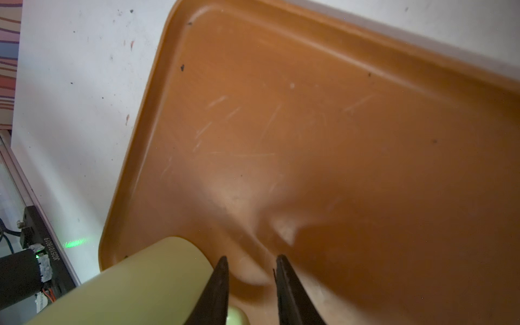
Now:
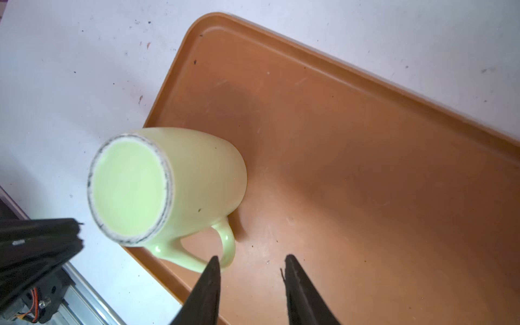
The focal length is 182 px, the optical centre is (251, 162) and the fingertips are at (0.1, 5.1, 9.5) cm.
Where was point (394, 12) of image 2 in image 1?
out of view
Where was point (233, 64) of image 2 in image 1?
[235, 69]
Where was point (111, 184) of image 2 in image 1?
out of view
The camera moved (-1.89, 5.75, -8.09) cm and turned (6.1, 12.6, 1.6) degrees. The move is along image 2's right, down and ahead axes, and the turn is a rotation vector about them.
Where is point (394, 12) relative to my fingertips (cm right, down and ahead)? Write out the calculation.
In image 1: out of view, so can't triangulate
Depth ≈ 16.5 cm
Right of the camera ≈ 13.1 cm
Down from the camera ≈ -12.7 cm
Offset = (right, down, depth) - fingertips = (13.1, -12.7, 16.5) - (0.1, 5.1, 9.5) = (13.0, -17.8, 7.0) cm
Between the fingers? no
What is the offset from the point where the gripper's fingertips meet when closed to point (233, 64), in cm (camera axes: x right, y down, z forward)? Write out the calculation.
In image 1: (235, 69)
Lens distortion: small
Without the rotation = (235, 69) rotated by (-6.1, -12.6, -1.6) degrees = (193, 90)
Disparity in x = 193 - 233 = -40 px
Pixels from centre = 193 - 251 = -58 px
Depth = (focal length × move right - pixels from centre × move ahead) / disparity = (182 × (-1.89) - (-58) × (-8.09)) / (-40) = (-343.98 - 469.22) / (-40) = -813.2 / (-40) = 20.3 cm
Right of the camera ≈ -1.9 cm
Down from the camera ≈ -10.2 cm
Offset = (right, down, depth) - fingertips = (-1.9, -10.2, 20.3) - (0.1, 5.1, 9.5) = (-2.0, -15.3, 10.8) cm
Between the fingers? no
